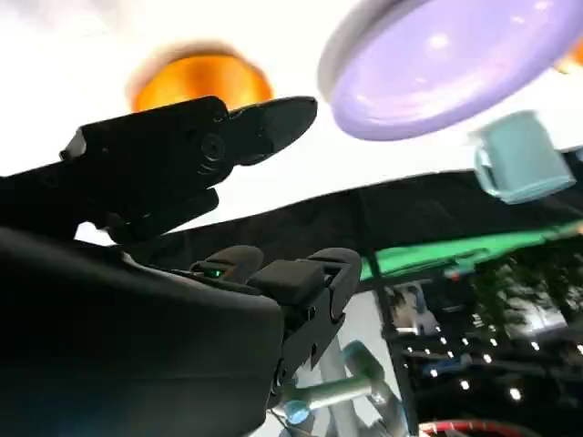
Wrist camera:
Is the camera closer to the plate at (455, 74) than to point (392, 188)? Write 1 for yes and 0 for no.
1

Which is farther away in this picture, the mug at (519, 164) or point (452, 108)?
the mug at (519, 164)

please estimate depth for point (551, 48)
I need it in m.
0.287 m

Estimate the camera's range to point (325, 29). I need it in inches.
9.3 in

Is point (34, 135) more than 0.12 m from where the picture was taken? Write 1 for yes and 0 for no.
1

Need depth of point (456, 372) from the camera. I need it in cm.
439.3 cm

